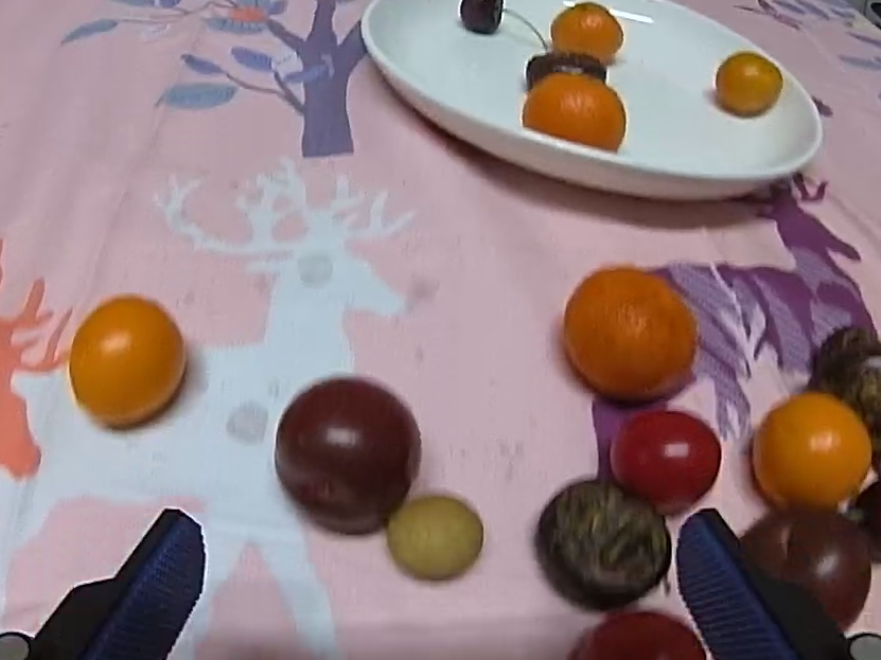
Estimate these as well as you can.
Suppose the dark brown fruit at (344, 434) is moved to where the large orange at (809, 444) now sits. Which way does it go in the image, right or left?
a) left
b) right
b)
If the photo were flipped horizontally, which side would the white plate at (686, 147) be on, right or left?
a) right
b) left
b)
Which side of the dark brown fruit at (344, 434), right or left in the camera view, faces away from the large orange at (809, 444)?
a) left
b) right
a)
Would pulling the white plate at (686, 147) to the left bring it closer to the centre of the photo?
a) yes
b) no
a)
